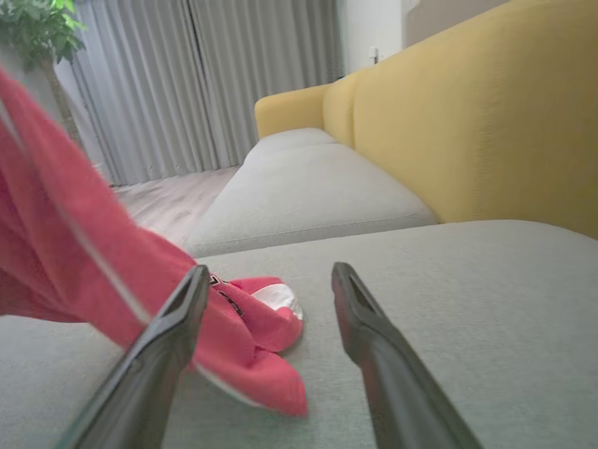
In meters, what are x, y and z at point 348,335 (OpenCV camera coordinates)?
(0.014, 0.031, 0.086)

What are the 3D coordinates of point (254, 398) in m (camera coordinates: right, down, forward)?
(-0.028, 0.110, 0.184)

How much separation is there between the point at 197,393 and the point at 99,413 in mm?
191

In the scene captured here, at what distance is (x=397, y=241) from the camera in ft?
1.45

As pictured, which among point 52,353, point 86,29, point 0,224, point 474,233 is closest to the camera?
point 0,224

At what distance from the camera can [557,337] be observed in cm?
24.3

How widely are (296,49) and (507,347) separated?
3.68 metres

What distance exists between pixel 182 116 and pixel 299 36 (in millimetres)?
1520

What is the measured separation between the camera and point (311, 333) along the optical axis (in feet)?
0.88

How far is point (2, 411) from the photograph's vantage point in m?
0.21

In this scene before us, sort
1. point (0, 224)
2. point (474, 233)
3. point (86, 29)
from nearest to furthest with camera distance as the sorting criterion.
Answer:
point (0, 224)
point (474, 233)
point (86, 29)

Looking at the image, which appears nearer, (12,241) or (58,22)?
(12,241)

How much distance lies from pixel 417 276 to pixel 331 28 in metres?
3.64

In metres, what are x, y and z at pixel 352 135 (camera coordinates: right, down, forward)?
(0.271, -0.461, 1.674)

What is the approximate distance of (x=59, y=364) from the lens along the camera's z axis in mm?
260

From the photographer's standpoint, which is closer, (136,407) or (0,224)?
(136,407)

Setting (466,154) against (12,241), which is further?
(466,154)

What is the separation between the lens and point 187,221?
75.48 inches

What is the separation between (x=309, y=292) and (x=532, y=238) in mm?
300

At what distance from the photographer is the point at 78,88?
3341 mm

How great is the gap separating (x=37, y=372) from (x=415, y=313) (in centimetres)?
36.0

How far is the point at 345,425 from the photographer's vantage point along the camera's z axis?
19.1 cm

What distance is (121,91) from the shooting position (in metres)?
3.39
